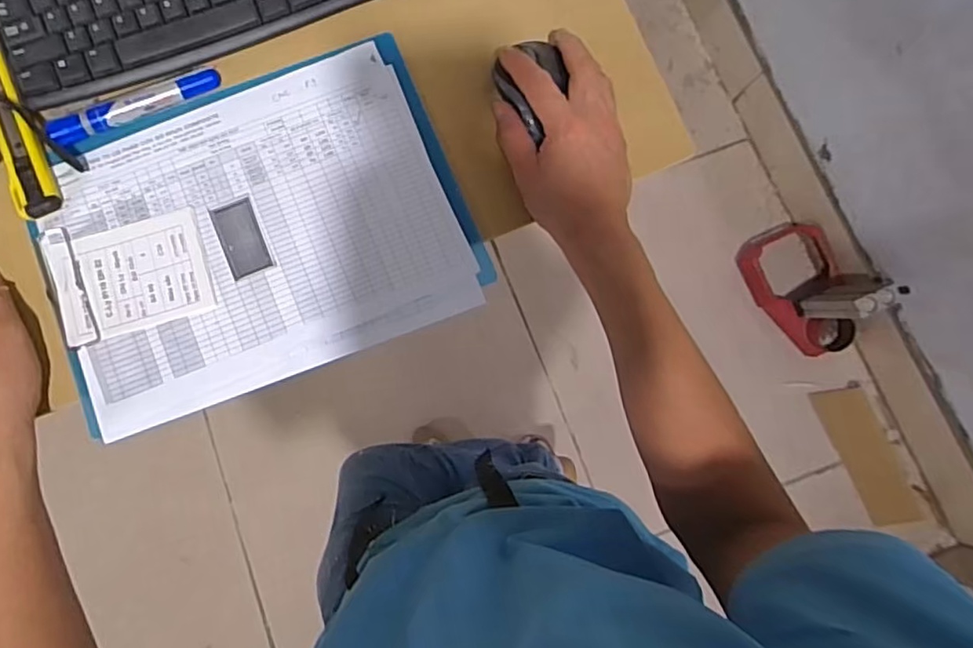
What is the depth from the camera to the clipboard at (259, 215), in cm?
47.9
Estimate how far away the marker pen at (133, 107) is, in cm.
48.2
